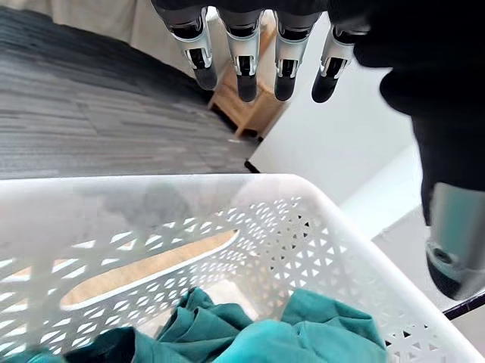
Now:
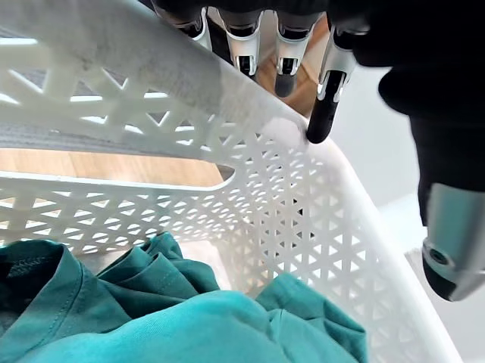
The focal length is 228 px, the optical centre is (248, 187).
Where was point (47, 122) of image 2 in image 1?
[117, 252]
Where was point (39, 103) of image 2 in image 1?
[113, 245]
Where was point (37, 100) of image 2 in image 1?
[113, 244]
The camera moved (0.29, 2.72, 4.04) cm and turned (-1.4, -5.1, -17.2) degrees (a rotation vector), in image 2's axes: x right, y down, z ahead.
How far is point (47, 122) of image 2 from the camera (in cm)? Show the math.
In image 1: (117, 252)
Lens distortion: small
Without the rotation = (117, 252) rotated by (1.4, 5.1, 17.2) degrees = (131, 207)
Parallax in y = 207 - 122 = 85 px
Pixels from centre = 207 - 187 = 20 px
Depth = (focal length × move down - pixels from centre × move ahead) / parallax = (228 × 2.72 - 20 × 4.04) / 85 = (620.16 - 80.8) / 85 = 539.36 / 85 = 6.3 cm
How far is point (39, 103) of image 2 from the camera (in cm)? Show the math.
In image 1: (113, 245)
Lens distortion: small
Without the rotation = (113, 245) rotated by (1.4, 5.1, 17.2) degrees = (130, 199)
Parallax in y = 199 - 103 = 96 px
Pixels from centre = 199 - 187 = 12 px
Depth = (focal length × move down - pixels from centre × move ahead) / parallax = (228 × 2.72 - 12 × 4.04) / 96 = (620.16 - 48.48) / 96 = 571.68 / 96 = 6.0 cm
